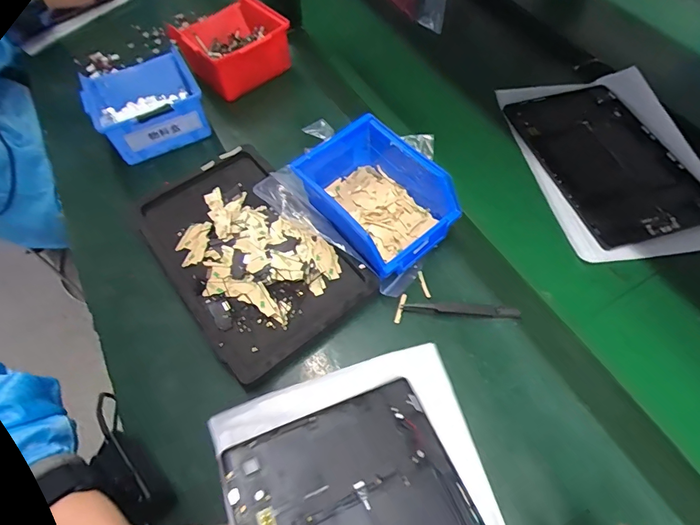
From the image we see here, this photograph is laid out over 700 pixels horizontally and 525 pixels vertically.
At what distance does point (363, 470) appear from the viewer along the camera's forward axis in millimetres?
301

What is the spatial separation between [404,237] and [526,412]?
198 millimetres

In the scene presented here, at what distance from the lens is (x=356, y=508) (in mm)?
287

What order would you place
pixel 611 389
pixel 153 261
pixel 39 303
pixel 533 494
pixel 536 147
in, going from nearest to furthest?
pixel 533 494
pixel 611 389
pixel 153 261
pixel 536 147
pixel 39 303

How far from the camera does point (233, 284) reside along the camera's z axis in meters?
0.412

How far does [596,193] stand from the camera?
1.624ft

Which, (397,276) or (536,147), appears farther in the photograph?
(536,147)

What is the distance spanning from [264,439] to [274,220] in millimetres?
236

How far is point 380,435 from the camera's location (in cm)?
31.9

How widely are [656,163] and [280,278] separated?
48.7cm

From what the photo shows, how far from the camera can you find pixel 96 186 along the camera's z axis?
1.953ft

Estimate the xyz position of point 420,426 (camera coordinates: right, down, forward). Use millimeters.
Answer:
(56, 131, 328)

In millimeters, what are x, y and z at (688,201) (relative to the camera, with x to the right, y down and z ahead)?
(397, -71, 482)

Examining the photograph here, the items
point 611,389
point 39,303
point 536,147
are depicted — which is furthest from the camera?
point 39,303

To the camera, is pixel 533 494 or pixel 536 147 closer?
pixel 533 494

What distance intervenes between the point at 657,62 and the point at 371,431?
1.182 m

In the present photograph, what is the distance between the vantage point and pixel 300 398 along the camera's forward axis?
331 mm

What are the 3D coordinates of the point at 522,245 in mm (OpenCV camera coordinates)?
(180, -17, 430)

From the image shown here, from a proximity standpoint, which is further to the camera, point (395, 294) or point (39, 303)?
point (39, 303)

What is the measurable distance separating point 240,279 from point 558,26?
95.0 cm

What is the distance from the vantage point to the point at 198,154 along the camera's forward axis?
23.62 inches

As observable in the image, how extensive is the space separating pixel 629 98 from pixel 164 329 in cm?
68.4

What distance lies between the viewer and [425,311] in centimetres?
39.9
